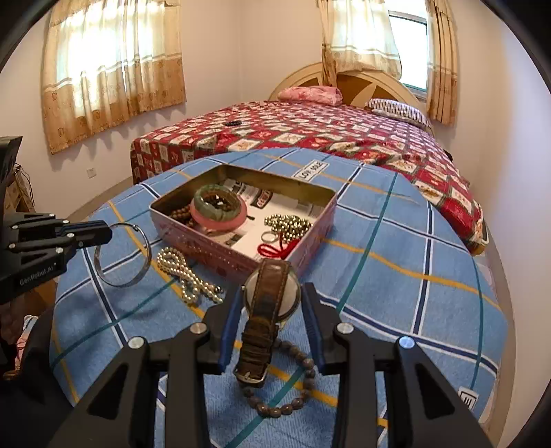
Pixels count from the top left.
> camera to the surface at (375,241) distance pls
Give it in cm. Roughly is fine. Write numbers in words.
Twenty-three centimetres
> camera to the surface at (224,201) distance pls
Give it in cm. Roughly is fine. Write numbers in words.
Thirty centimetres
> camera to the surface at (324,334) distance pls
Give it in cm. Roughly is fine. Write numbers in words.
Seven centimetres
> camera to the surface at (295,229) distance pls
Give it in cm. Roughly is fine. Write numbers in words.
Twenty-five centimetres
> camera to the surface at (313,164) distance pls
Give it in cm. Roughly is fine. Write numbers in words.
Forty-one centimetres
> camera to the surface at (144,299) distance pls
Give it in cm. Roughly is fine. Write numbers in words.
Eighteen centimetres
> please estimate depth for the surface at (236,264)
Give it in cm. Roughly is fine. Write numbers in words.
Eighteen centimetres
